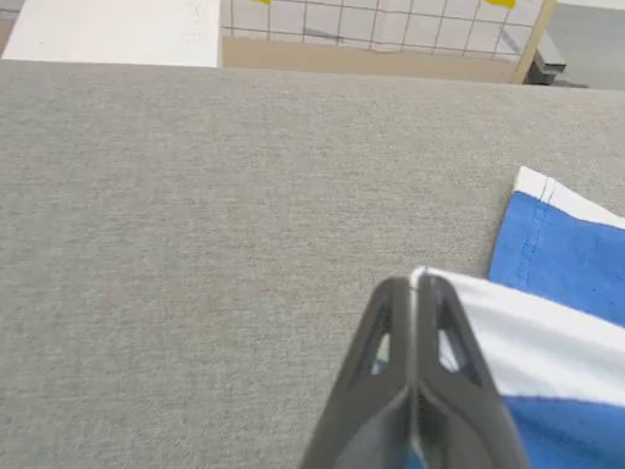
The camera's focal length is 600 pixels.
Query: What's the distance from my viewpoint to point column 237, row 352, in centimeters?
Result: ~23.0 cm
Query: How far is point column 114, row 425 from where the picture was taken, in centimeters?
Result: ~21.0 cm
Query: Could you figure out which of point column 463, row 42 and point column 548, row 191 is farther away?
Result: point column 463, row 42
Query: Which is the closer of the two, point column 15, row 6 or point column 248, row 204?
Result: point column 248, row 204
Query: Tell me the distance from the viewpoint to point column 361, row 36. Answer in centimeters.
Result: ~86.1 cm
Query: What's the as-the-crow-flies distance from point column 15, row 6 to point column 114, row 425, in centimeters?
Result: ~75.9 cm
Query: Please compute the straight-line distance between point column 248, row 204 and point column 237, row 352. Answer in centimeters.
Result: ~7.7 cm
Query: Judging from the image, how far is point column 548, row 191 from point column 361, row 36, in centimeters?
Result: ~62.6 cm
